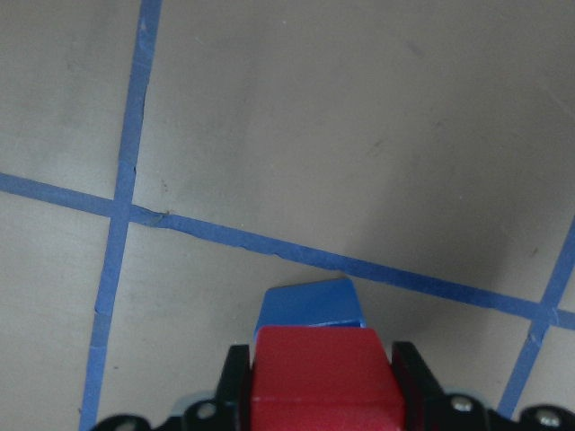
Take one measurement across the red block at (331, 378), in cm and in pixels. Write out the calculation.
Real span ~ 4.7 cm
Edge pixels: (253, 378), (393, 378)
Apparent span = 393 - 253 = 140 px
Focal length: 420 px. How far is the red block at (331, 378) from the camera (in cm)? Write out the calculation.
Distance from the camera = focal length * real span / apparent span = 420 * 4.7 / 140 = 14.1 cm
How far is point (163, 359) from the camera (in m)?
0.243
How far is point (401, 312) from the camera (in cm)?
23.1
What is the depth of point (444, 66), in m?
0.203
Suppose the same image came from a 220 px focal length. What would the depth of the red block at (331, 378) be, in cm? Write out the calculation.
Distance from the camera = focal length * real span / apparent span = 220 * 4.7 / 140 = 7.4 cm
